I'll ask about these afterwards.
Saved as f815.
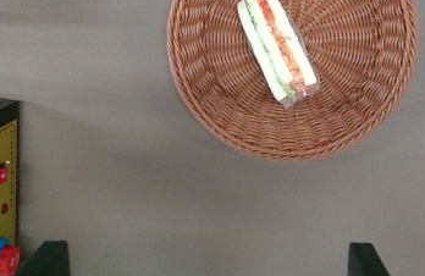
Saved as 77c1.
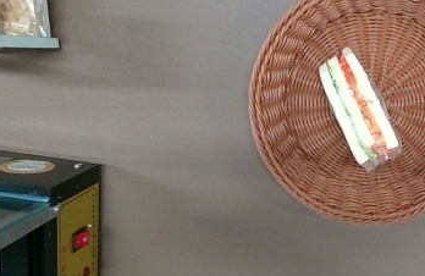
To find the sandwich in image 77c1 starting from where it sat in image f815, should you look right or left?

right

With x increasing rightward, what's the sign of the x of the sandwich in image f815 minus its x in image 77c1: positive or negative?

negative

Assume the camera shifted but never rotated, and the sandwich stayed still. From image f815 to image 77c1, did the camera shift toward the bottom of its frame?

no

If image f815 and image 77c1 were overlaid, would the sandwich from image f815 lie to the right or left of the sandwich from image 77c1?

left

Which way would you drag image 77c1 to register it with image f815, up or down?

up

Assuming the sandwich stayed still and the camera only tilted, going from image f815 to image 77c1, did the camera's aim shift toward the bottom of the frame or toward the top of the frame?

toward the top of the frame

